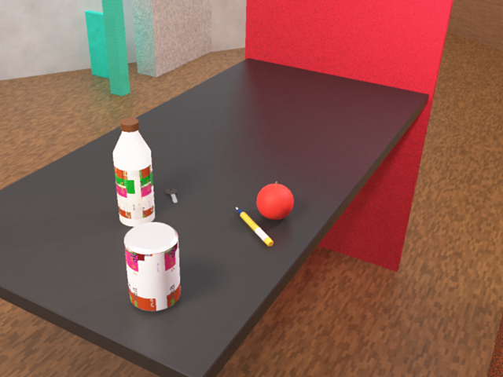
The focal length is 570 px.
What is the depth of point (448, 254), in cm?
201.9
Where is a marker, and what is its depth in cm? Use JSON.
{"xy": [255, 228], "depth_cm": 99.6}
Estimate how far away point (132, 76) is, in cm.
348.9
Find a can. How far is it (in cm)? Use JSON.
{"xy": [152, 265], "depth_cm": 77.8}
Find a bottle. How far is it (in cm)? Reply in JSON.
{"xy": [134, 176], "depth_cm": 95.6}
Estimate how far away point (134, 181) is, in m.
0.961
